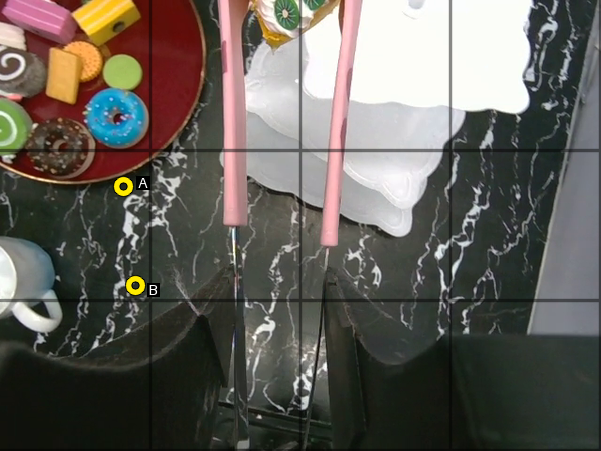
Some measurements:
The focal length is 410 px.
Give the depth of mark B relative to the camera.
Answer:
48.8 centimeters
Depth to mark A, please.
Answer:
49.2 centimeters
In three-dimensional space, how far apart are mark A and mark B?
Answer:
12.1 centimeters
